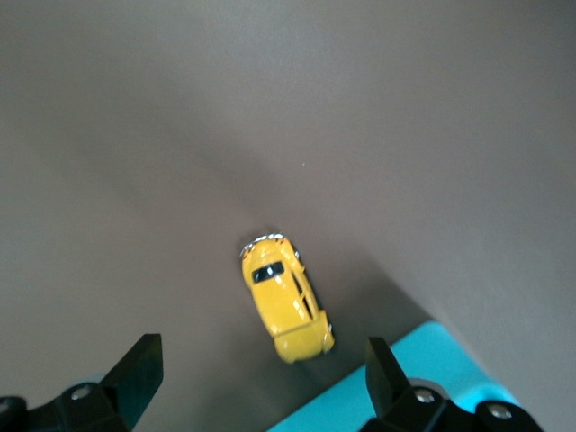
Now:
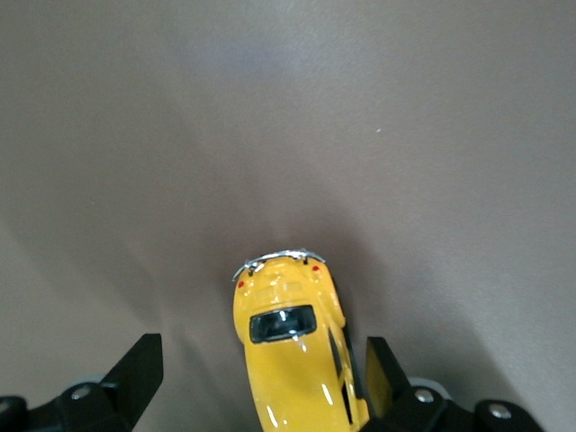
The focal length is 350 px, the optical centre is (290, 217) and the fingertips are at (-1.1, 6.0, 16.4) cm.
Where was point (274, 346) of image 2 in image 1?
[264, 284]
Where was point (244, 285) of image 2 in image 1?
[246, 257]
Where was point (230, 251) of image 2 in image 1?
[234, 238]
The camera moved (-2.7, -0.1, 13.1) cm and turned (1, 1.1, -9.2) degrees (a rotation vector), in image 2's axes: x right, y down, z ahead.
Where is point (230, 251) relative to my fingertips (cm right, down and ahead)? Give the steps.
Same point in image 1: (234, 238)
Lens distortion: small, but the parallax is too slight for a reliable depth
Depth by eye: about 16.6 cm
Right of the camera = (x - centre x) * depth / focal length = (230 - 290) * 16.6 / 350 = -2.8 cm
Down from the camera = (y - centre y) * depth / focal length = (251 - 217) * 16.6 / 350 = 1.6 cm
Offset = (right, down, depth) - fingertips = (-2.8, 1.6, 16.6) - (-1.1, 6.0, 16.4) = (-1.7, -4.4, 0.2) cm
Would closing now pinch that exact spot? no
